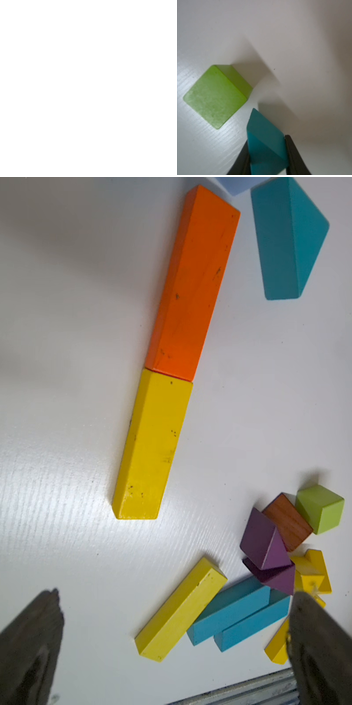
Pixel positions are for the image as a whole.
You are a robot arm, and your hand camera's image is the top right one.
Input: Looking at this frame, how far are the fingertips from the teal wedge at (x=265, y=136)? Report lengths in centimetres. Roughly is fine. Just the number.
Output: 3
